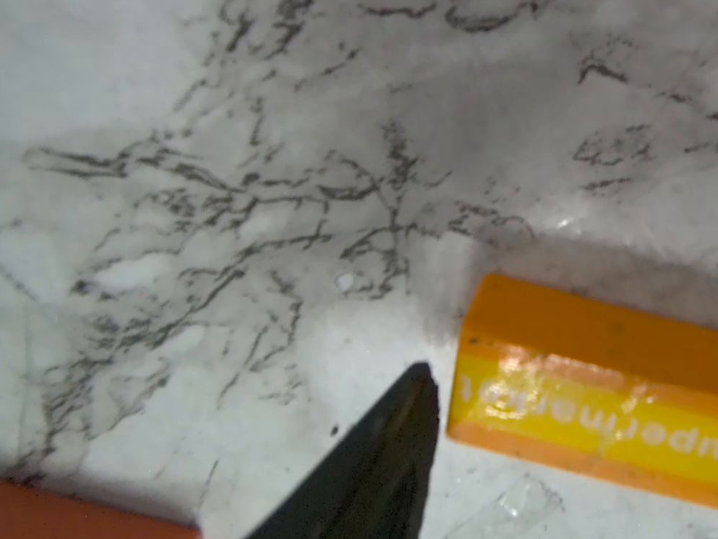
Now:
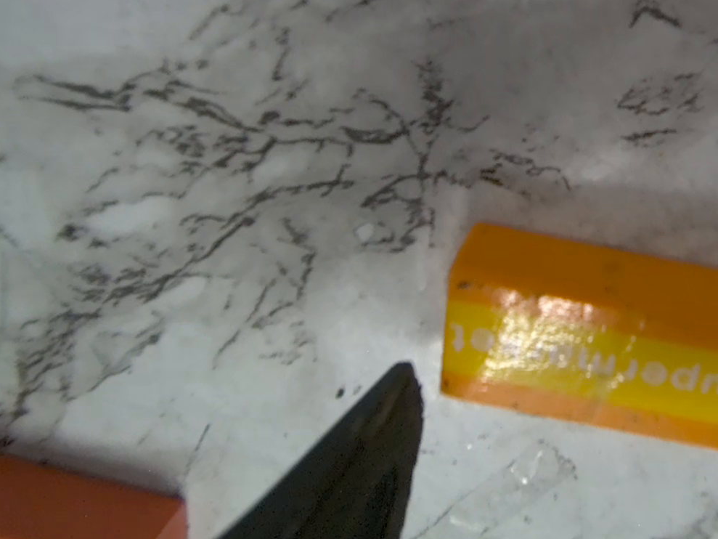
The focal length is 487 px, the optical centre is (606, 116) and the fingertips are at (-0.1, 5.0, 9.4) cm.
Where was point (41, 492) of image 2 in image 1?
[72, 523]
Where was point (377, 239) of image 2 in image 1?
[358, 287]
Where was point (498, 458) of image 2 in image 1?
[487, 491]
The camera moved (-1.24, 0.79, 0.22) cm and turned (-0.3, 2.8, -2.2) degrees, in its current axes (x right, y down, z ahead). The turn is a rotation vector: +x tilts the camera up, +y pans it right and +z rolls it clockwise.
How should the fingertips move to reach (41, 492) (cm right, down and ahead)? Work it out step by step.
Same point in image 1: (72, 523)
Lens distortion: small
With the camera's turn undone = (72, 523) rotated by (0.3, -2.8, 2.2) degrees = (3, 520)
Disparity in x = 3 − 41 = -38 px
Pixels from centre = 3 − 606 = -603 px
Depth = (focal length × move right − pixels from centre × move ahead) ÷ disparity = (487 × (-1.24) − (-603) × 0.22) ÷ (-38) = (-603.88 − (-132.66)) ÷ (-38) = -471.22 ÷ (-38) = 12.4 cm
Right of the camera ≈ -14.4 cm
Down from the camera ≈ 9.0 cm
Offset = (right, down, depth) − fingertips = (-14.4, 9.0, 12.4) − (-0.1, 5.0, 9.4) = (-14.3, 4.0, 3.0) cm
Would the fingertips close on that exact spot? no
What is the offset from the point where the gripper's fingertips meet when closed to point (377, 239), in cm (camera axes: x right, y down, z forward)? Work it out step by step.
Same point in image 1: (358, 287)
Lens distortion: small
With the camera's turn undone = (358, 287) rotated by (0.3, -2.8, 2.2) degrees = (321, 278)
Disparity in x = 321 − 377 = -56 px
Pixels from centre = 321 − 606 = -285 px
Depth = (focal length × move right − pixels from centre × move ahead) ÷ disparity = (487 × (-1.24) − (-285) × 0.22) ÷ (-56) = (-603.88 − (-62.7)) ÷ (-56) = -541.18 ÷ (-56) = 9.7 cm
Right of the camera = (x − centre x) × depth ÷ focal length = (377 − 606) × 9.7 ÷ 487 = -4.6 cm
Down from the camera = (y − centre y) × depth ÷ focal length = (239 − 116) × 9.7 ÷ 487 = 2.4 cm
Offset = (right, down, depth) − fingertips = (-4.6, 2.4, 9.7) − (-0.1, 5.0, 9.4) = (-4.5, -2.6, 0.3) cm
Would the fingertips close on that exact spot? no
